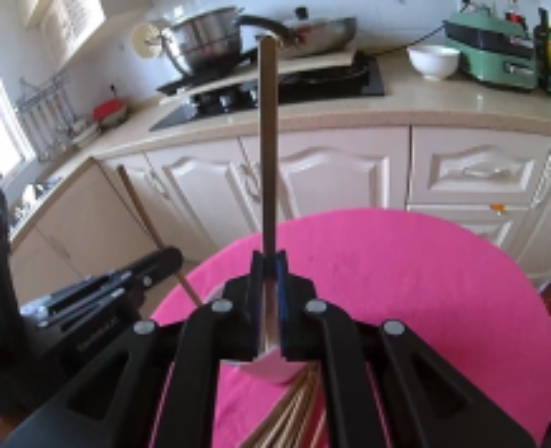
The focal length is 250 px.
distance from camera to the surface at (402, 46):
66 centimeters
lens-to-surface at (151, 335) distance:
7 centimeters
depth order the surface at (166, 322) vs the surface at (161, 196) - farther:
the surface at (161, 196)
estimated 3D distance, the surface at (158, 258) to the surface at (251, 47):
101 centimeters
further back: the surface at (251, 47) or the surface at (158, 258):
the surface at (251, 47)
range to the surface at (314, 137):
51 centimeters
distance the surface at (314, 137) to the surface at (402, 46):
62 centimeters
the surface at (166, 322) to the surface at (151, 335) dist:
29 centimeters
